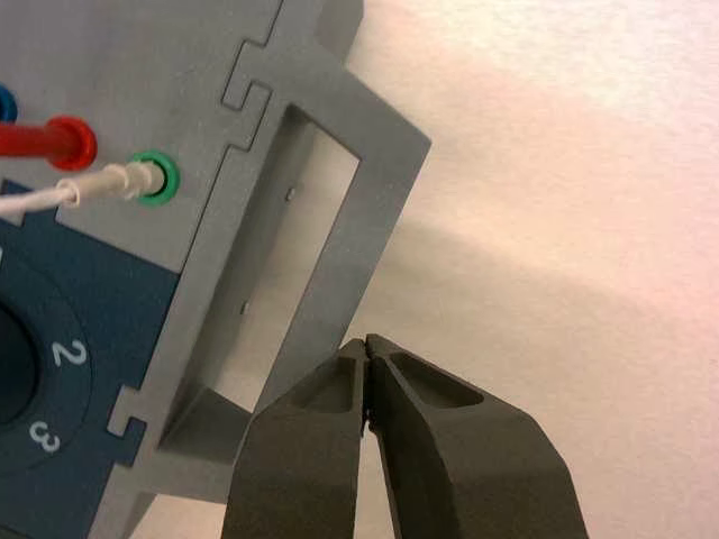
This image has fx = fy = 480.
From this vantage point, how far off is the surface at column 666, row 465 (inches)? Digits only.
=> 9.2
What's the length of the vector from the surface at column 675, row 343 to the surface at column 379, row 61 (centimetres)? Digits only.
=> 18.2
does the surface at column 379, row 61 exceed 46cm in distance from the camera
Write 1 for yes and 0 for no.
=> 0
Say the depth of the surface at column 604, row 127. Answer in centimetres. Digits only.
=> 20.5
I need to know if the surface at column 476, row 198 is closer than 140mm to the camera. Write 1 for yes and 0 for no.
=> 0
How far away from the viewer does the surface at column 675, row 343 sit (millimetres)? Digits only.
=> 223
